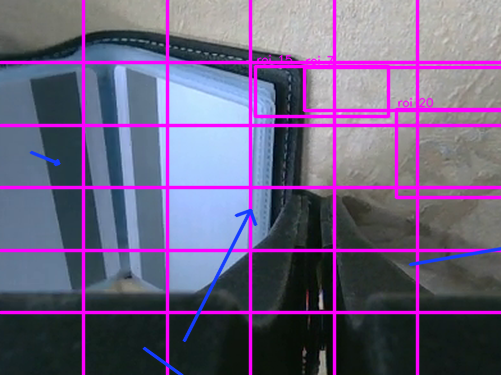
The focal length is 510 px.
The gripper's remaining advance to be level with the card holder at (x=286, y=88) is 2.2 centimetres.
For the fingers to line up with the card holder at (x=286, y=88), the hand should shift 0.8 centimetres left.
